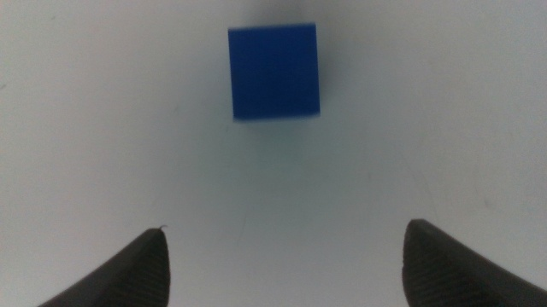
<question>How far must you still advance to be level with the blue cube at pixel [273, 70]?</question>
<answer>119 millimetres</answer>
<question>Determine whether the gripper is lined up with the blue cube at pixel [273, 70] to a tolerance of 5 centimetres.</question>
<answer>Yes</answer>
